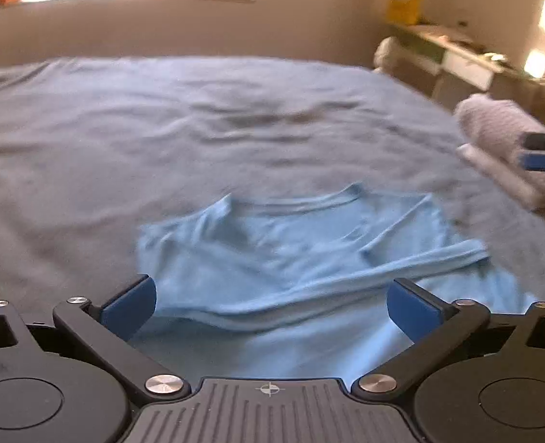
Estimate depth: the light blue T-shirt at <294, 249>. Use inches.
It's 15.8 inches away.
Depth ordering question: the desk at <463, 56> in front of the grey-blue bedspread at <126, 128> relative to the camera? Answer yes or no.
No
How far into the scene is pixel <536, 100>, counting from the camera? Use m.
Approximately 1.356 meters.
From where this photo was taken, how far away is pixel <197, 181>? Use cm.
47.4 centimeters, roughly.
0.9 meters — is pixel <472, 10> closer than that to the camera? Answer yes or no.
No
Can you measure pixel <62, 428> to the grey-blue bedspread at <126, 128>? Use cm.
Around 57.8 centimeters.
